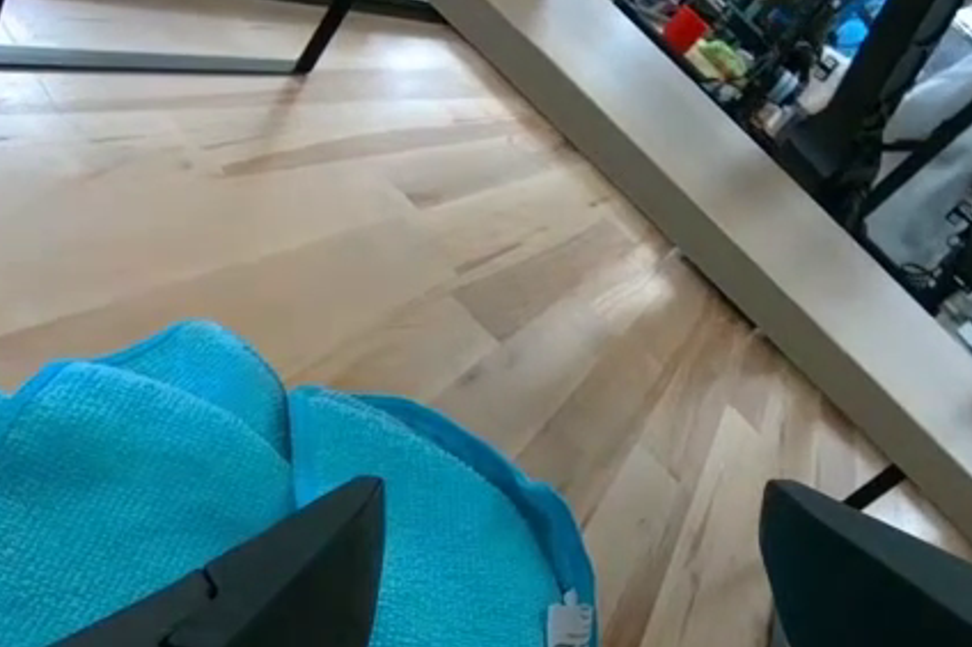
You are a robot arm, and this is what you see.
Q1. In this picture, the teal cloth located at (x=83, y=496) is left of the gripper or right?
A: right
B: left
A1. B

Q2. Give the along-axis distance from the fingertip plane to the teal cloth located at (x=83, y=496).
A: 10 centimeters
B: 4 centimeters
C: 7 centimeters
D: 3 centimeters
A2. C

